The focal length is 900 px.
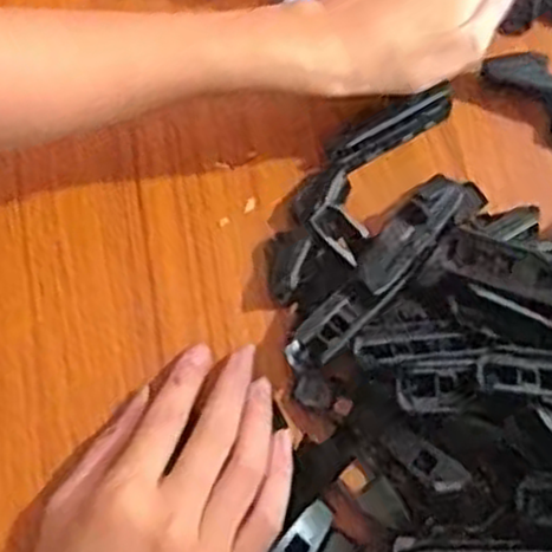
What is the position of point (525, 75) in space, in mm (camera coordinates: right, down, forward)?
(126, -101, 438)

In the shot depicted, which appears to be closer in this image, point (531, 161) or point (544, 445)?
point (544, 445)

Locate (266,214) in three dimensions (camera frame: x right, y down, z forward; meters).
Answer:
(-0.004, -0.031, 0.442)

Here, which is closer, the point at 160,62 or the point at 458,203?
the point at 160,62

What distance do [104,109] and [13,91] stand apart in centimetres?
3.6

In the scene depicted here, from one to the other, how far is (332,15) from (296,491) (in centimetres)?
20.3

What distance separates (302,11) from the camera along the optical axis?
1.260 ft

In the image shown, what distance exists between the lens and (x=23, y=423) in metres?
0.421

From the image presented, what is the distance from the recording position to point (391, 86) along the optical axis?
39.0 centimetres

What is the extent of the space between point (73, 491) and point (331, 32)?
8.57 inches

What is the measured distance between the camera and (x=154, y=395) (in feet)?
1.322

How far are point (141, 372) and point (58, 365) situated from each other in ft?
0.125

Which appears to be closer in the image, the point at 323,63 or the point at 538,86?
the point at 323,63

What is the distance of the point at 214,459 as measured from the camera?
1.242 feet

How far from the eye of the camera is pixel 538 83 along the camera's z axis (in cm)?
43.7

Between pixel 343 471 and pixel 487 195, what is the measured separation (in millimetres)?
149

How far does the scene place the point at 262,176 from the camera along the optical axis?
0.446 meters

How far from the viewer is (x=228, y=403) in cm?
39.5

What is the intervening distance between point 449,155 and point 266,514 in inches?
7.62

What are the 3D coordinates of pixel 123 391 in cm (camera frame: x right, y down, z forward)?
(-6.8, 5.0, 42.1)

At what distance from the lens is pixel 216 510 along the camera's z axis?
1.213ft
